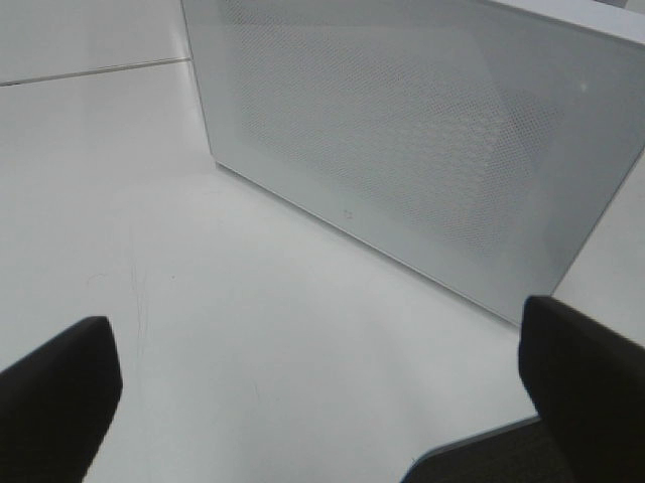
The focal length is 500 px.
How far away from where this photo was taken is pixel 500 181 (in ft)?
1.026

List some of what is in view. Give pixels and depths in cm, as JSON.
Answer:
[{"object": "open microwave door", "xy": [423, 141], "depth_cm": 33.1}]

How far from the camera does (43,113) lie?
0.587 metres

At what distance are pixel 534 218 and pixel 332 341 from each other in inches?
6.99

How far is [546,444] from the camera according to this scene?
0.349 metres

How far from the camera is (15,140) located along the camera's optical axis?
0.552 meters

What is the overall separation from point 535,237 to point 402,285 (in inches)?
5.33

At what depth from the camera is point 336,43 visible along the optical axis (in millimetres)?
325

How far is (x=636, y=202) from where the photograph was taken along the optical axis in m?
0.504

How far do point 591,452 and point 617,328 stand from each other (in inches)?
14.53

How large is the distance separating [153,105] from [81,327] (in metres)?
0.539

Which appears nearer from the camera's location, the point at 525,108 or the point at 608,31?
the point at 608,31

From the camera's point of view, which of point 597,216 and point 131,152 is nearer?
point 597,216

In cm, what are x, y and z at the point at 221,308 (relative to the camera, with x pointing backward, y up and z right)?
(-41.2, -7.4, -8.2)

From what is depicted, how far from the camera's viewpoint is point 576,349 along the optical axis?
3.87 inches

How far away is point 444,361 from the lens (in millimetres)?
385

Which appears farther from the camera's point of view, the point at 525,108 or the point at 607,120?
the point at 525,108

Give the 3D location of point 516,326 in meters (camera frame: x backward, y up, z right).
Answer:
(-0.407, -0.087, 0.159)
